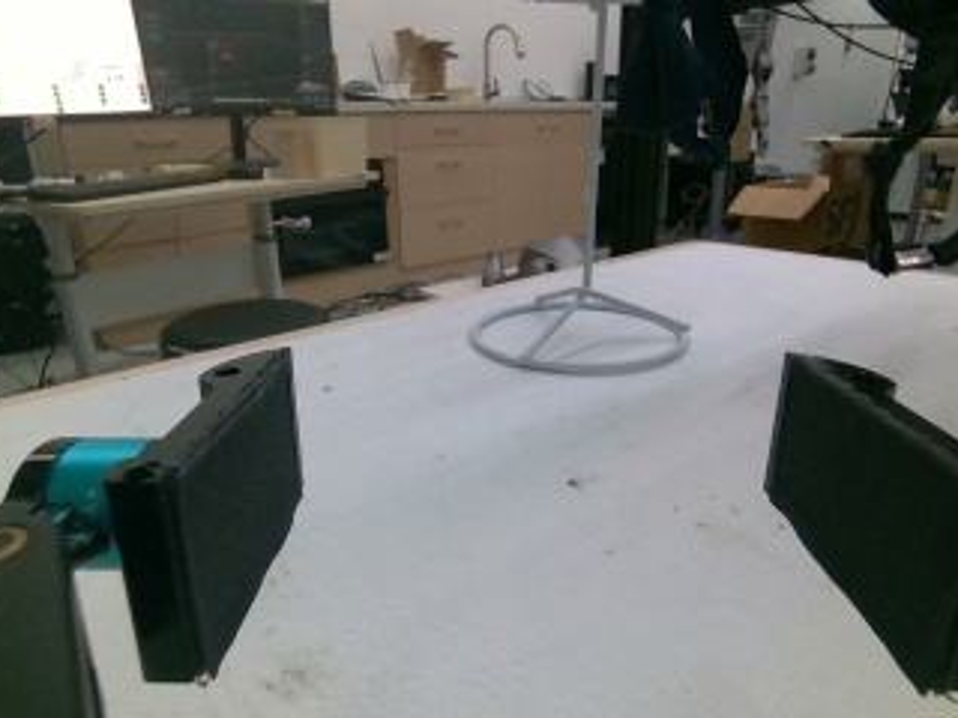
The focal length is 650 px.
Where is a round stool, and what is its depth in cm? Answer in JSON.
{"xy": [235, 321], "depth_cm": 123.0}
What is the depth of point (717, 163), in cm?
33.2
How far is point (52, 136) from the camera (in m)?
2.150
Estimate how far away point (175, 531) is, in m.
0.069
